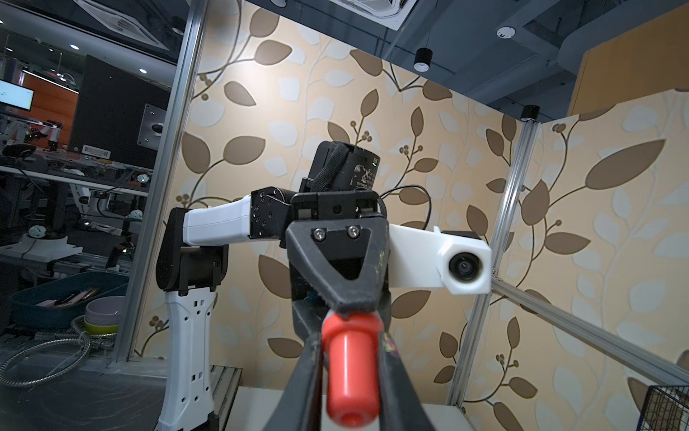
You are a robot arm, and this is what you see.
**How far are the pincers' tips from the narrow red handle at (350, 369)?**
13 millimeters.

